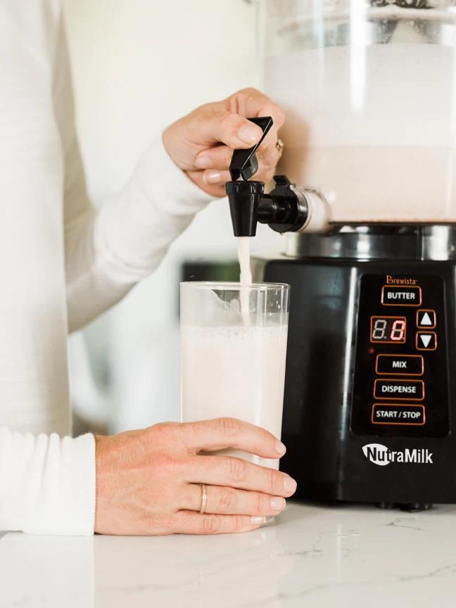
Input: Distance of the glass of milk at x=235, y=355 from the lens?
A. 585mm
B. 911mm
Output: B
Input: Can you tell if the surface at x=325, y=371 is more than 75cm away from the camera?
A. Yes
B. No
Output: A
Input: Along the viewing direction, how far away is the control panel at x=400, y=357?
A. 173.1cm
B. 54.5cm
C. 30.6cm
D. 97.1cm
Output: D
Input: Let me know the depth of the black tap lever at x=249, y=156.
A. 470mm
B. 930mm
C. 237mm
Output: B
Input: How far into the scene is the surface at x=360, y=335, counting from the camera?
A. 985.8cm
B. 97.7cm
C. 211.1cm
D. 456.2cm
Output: B
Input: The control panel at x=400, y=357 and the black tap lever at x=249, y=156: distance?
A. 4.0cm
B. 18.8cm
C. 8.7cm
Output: B
